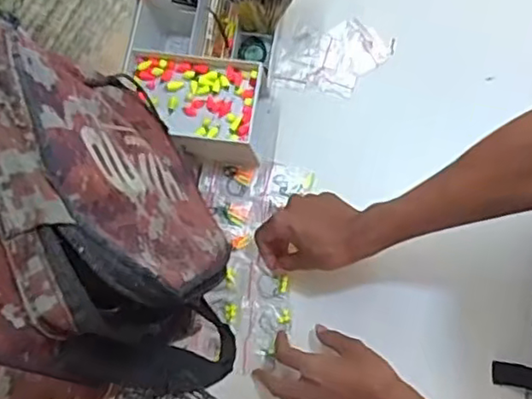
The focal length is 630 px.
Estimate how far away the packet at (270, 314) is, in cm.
68.9
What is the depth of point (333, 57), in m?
0.745
